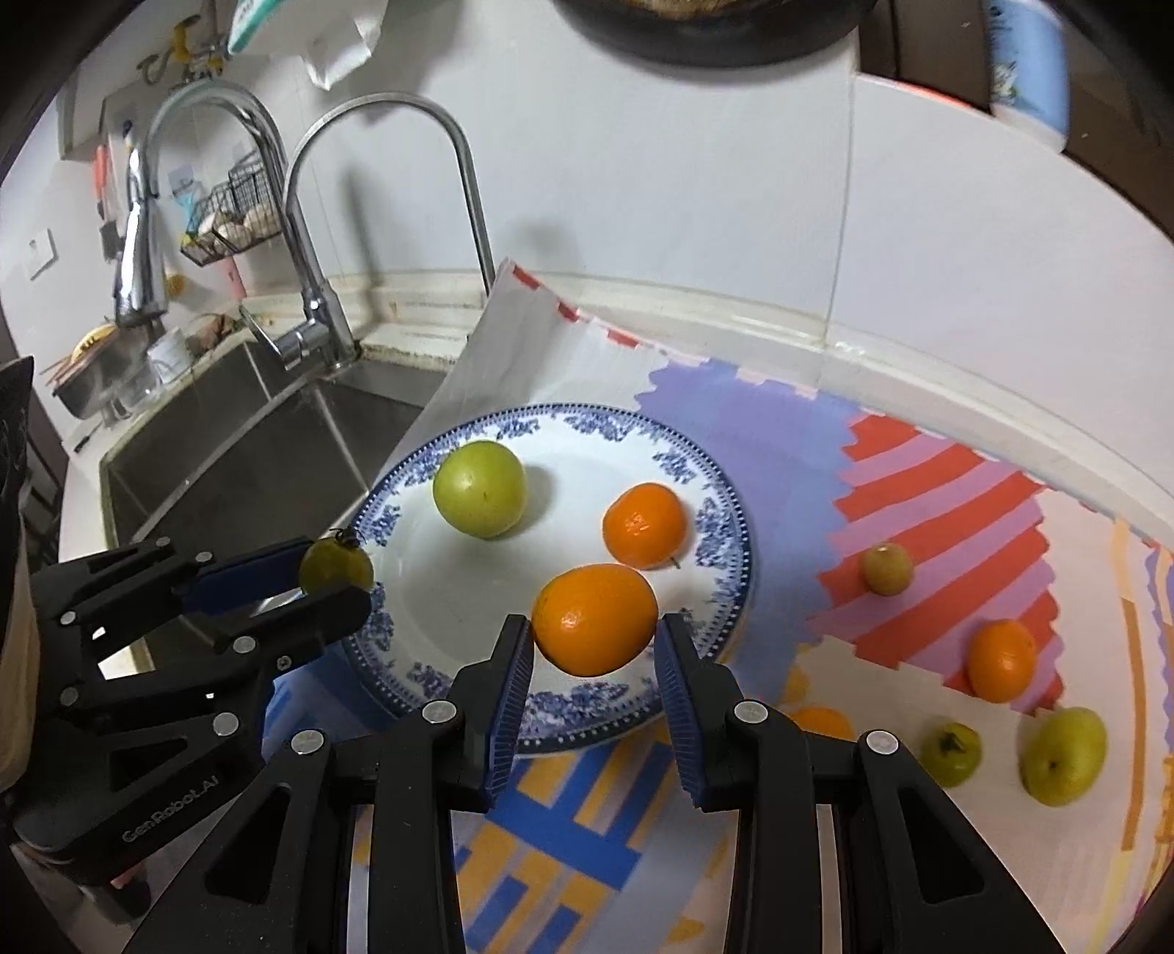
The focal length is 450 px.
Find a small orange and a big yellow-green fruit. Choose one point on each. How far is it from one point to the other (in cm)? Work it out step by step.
Small orange: pixel (646, 528), depth ≈ 20.0 cm
Big yellow-green fruit: pixel (478, 485), depth ≈ 21.4 cm
Difference across the image ≈ 8.1 cm
Depth difference = 21.4 − 20.0 = 1.4 cm
Distance = √(difference across the image² + depth difference²) = √(8.1² + 1.4²) = 8.2 cm
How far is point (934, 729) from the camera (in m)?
0.146
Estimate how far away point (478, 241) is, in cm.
26.2
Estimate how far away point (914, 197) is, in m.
0.178
